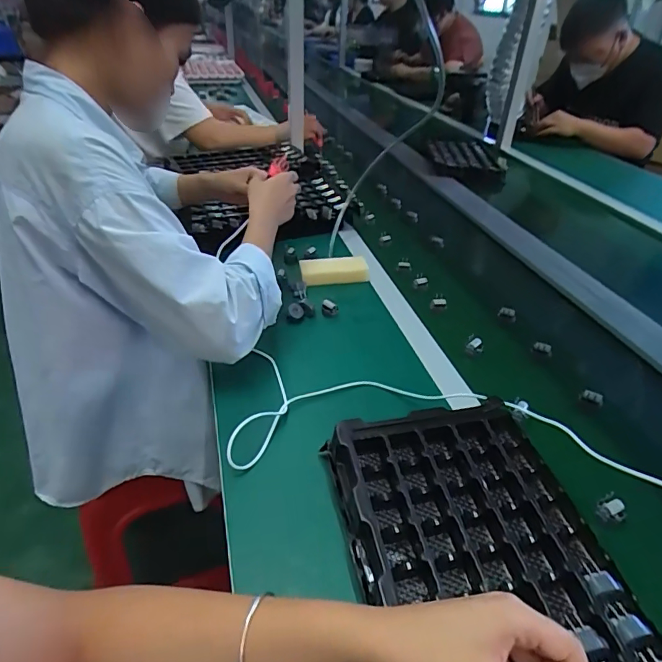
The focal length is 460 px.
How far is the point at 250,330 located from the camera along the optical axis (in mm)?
586

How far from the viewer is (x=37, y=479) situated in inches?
27.82

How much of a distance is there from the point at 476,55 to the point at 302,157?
1.219m

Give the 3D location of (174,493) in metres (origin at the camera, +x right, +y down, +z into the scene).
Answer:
(-0.284, 0.296, 0.843)

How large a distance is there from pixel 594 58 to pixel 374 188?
91.6 cm

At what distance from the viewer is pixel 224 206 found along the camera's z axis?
88.7cm

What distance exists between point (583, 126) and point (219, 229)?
4.036 feet

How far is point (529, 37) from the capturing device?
127.9 cm

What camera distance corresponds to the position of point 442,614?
0.987 feet

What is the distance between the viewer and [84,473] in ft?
2.317

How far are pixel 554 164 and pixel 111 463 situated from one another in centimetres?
146.9

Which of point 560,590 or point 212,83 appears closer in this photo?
point 560,590

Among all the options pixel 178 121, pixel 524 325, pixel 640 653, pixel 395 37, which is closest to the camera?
pixel 640 653

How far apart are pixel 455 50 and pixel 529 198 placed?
0.671 metres

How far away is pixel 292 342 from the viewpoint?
69.7cm

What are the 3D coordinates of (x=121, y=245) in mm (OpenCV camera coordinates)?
(-230, -94, 508)

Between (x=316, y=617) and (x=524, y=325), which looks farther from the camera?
(x=524, y=325)

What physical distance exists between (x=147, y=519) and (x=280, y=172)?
2.146 ft

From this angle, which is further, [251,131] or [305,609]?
[251,131]

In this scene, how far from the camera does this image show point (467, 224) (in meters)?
1.371

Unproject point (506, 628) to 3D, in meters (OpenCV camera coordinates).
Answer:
(0.108, 0.183, 0.285)

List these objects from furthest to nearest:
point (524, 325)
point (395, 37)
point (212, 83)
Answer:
point (395, 37)
point (212, 83)
point (524, 325)

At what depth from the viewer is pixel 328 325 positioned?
2.411 feet
